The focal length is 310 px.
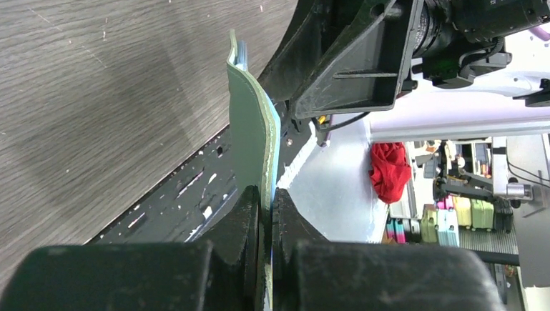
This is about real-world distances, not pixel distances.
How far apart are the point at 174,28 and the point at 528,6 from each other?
0.892 feet

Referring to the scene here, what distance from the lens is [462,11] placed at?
246mm

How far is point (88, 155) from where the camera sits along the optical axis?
8.04 inches

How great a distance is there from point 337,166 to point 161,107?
0.42 metres

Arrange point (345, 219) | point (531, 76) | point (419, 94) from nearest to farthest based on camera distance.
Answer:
point (531, 76)
point (345, 219)
point (419, 94)

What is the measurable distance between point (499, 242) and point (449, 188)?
13.221 feet

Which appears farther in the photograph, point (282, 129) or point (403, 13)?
point (282, 129)

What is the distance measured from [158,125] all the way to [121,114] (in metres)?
0.03

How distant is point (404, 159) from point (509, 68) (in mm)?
556

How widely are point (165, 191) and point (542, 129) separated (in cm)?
79.6

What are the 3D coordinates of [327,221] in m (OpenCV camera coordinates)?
(0.093, 0.118, 0.556)

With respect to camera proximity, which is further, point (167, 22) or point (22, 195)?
point (167, 22)

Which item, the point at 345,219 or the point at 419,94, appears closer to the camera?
the point at 345,219

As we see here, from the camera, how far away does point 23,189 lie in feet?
0.56

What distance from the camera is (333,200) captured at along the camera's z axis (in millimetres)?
587

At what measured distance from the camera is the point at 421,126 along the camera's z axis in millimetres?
781

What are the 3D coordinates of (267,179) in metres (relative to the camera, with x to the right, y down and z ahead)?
(-0.003, 0.009, 0.120)

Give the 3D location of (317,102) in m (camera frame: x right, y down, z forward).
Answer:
(0.026, -0.032, 0.189)

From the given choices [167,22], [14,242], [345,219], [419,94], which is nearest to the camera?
[14,242]

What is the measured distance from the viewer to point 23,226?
0.17 metres

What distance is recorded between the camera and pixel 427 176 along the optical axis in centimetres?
138.1

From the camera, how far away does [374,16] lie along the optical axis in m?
0.18

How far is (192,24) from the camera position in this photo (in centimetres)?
29.0
